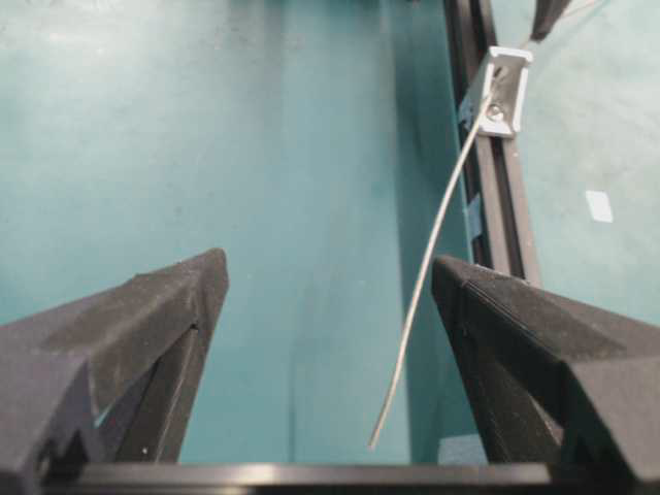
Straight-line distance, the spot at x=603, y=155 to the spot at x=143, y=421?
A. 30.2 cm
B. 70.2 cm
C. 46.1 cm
A
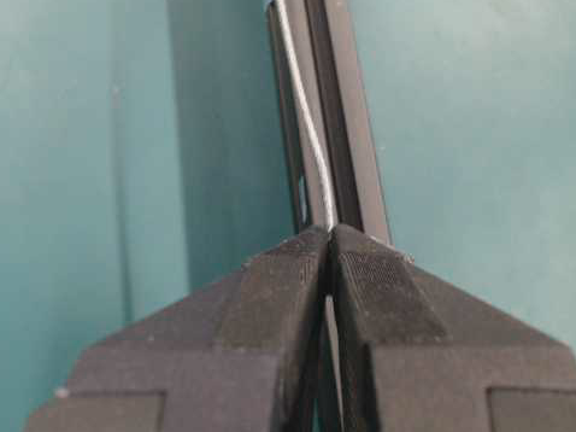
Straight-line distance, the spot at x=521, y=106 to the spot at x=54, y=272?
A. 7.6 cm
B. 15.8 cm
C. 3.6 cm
B
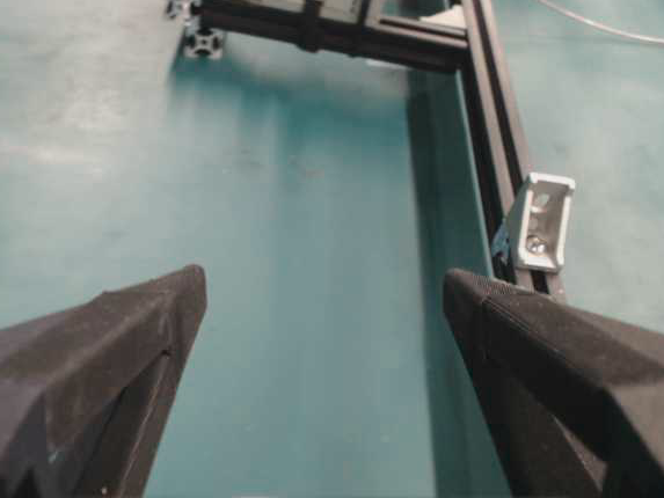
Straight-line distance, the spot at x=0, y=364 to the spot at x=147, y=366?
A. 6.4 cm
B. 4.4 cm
B
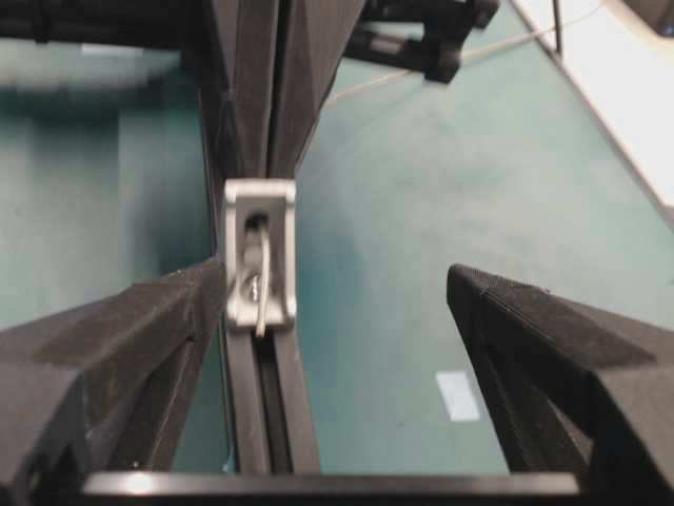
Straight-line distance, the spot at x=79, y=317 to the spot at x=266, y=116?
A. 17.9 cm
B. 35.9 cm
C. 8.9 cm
C
